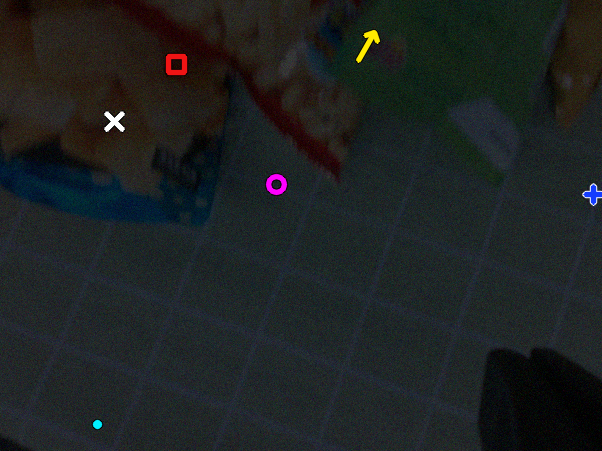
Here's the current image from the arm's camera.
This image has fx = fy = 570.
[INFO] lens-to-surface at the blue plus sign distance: 304 mm
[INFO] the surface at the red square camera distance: 277 mm
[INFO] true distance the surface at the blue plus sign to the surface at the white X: 243 mm
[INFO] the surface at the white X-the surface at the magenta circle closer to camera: the surface at the white X
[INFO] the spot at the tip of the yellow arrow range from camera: 215 mm
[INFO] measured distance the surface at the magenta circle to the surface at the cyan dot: 154 mm
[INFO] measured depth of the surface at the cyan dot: 292 mm
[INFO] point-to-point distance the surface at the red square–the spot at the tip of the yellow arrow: 108 mm
